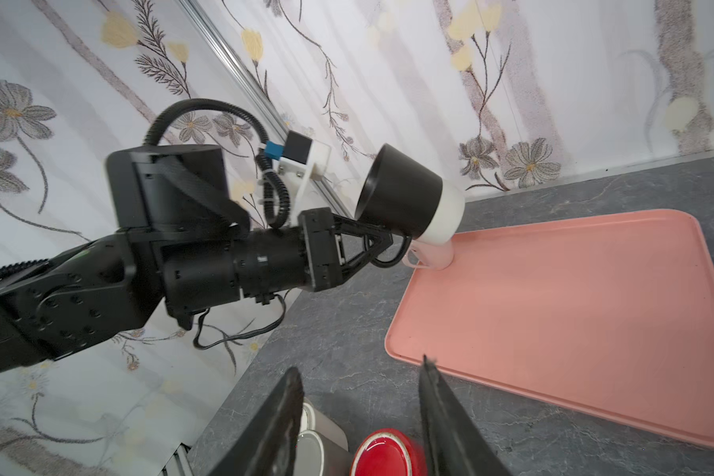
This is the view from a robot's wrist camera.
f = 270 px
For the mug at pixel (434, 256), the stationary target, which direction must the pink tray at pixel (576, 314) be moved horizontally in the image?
Left
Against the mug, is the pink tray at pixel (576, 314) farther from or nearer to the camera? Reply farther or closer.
Closer
